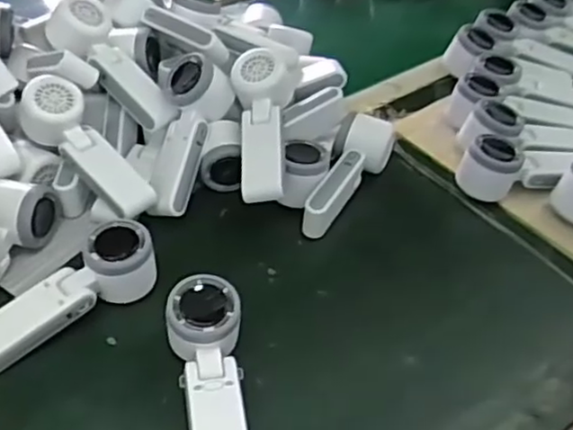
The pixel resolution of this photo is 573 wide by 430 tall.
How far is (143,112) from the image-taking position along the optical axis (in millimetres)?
674

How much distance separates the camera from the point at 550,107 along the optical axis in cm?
80.3

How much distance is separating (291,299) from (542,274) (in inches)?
9.46

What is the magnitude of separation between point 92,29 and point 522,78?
1.721ft

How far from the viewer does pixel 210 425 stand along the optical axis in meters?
0.479

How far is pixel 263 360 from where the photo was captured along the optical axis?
55.3 cm

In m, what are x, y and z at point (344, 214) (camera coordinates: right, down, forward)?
(0.060, 0.000, 0.690)

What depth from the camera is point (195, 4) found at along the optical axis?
2.511 ft

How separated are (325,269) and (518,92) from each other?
37.1cm

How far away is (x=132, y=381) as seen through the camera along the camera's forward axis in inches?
20.80

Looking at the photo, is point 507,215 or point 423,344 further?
point 507,215

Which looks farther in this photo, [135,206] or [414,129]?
[414,129]

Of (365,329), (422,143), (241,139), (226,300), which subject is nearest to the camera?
(226,300)

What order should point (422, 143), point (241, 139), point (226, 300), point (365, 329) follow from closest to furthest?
point (226, 300)
point (365, 329)
point (241, 139)
point (422, 143)

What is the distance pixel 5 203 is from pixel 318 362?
309mm

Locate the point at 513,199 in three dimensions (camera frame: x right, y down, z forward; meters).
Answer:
(0.243, -0.017, 0.716)

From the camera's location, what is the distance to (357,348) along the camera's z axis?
0.566 m

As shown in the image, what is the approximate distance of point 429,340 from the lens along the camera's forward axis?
1.874 feet

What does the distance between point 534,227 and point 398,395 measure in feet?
0.861

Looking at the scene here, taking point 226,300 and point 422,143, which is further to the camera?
point 422,143

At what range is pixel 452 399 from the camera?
1.779 ft

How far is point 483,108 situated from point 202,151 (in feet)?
1.036

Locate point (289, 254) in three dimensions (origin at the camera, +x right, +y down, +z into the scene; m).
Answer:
(0.003, 0.038, 0.642)
